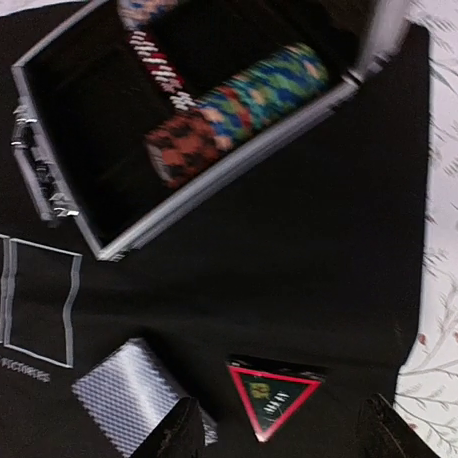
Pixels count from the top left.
**Question:** how much further forward from the gripper tips to the red-edged black triangle marker
In centimeters, please. Digits only.
**Answer:** 8.7

**Question:** Give the straight-line distance between the silver case seen at (377, 52) and the tool tip. In centimeters, please. Digits only.
**Answer:** 20.3

**Question:** How far must the arm move sideways so the gripper is aligned with the red-edged black triangle marker (centimeters)? Digits only. Count left as positive.
**Answer:** +0.3

